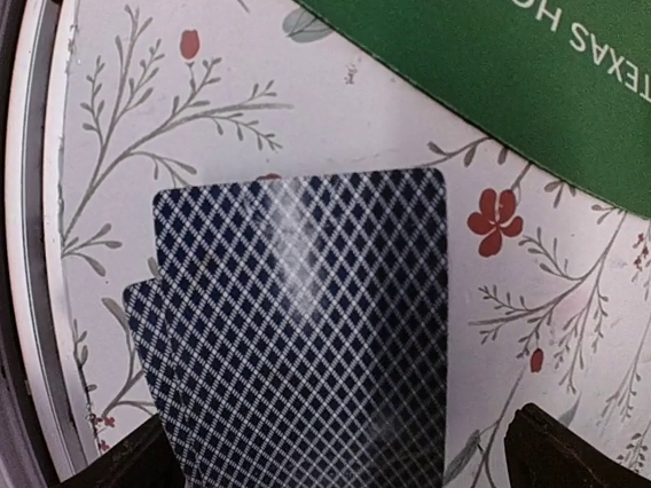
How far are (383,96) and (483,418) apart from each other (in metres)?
0.100

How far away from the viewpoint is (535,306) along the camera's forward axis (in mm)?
105

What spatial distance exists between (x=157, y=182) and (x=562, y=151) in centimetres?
11.2

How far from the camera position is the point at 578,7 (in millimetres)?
93

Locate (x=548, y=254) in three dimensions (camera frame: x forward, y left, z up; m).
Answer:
(0.103, -0.066, -0.004)

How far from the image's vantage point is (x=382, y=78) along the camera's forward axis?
93mm

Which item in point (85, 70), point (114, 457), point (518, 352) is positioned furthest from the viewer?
point (518, 352)

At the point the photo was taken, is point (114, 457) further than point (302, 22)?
No

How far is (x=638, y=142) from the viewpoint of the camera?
0.327 ft

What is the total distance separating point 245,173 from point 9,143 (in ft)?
0.269

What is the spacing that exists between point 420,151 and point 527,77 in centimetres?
4.1

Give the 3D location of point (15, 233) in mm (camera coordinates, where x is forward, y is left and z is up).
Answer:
(100, 101, 3)

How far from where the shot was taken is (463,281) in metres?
0.101

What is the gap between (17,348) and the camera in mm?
103

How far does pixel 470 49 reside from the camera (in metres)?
0.092

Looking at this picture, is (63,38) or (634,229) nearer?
(63,38)

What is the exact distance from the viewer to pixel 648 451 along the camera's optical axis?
0.121m

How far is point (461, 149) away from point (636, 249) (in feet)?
0.257

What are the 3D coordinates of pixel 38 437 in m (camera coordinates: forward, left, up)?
(0.104, 0.105, -0.070)

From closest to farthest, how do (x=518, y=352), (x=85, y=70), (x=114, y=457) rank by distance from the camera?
1. (x=114, y=457)
2. (x=85, y=70)
3. (x=518, y=352)

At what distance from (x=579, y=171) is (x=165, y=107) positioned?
0.387 feet

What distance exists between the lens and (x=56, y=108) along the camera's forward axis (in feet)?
0.307

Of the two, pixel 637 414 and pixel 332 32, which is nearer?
pixel 332 32
